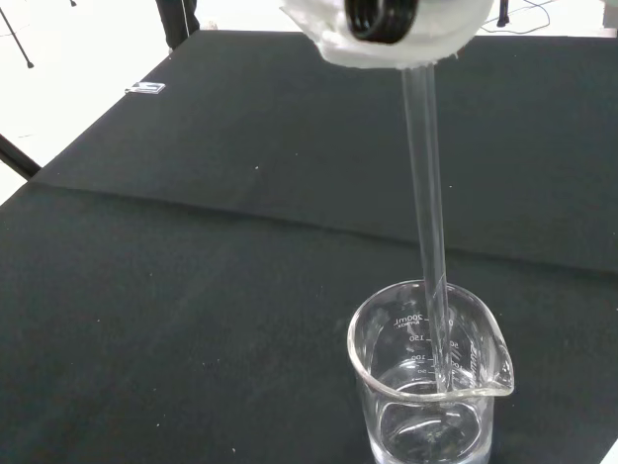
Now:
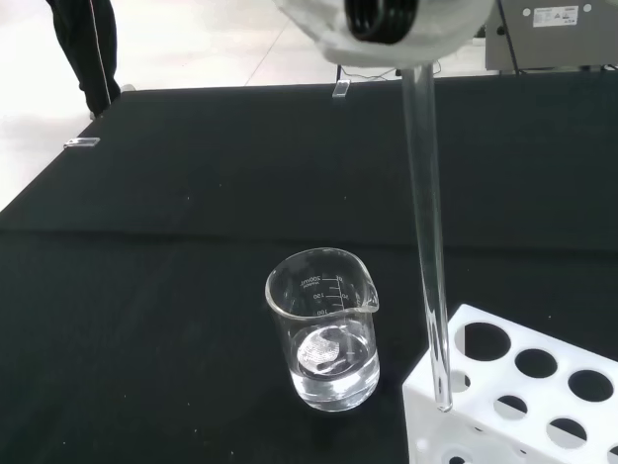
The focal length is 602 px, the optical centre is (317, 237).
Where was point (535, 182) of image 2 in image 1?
out of view
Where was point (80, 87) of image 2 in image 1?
[161, 21]
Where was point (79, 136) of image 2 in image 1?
[143, 79]
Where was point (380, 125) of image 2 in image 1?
[498, 93]
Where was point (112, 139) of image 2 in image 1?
[179, 86]
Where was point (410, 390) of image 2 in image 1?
out of view
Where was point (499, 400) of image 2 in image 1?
out of view
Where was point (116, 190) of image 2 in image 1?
[176, 150]
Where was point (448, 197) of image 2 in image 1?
[589, 199]
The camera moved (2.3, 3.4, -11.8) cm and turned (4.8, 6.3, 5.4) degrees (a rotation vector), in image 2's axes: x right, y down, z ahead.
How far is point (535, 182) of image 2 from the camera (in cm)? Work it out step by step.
Same point in image 1: out of view, so can't triangulate
Depth by eye ≈ 60.5 cm
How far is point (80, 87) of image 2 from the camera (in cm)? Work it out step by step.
Same point in image 1: (161, 21)
Lens distortion: small
With the camera's turn undone = (161, 21) rotated by (-4.8, -6.3, -5.4) degrees = (75, 88)
Shift in x = 75 - 80 = -5 px, too small to triangulate
Depth by eye ≈ 263.2 cm
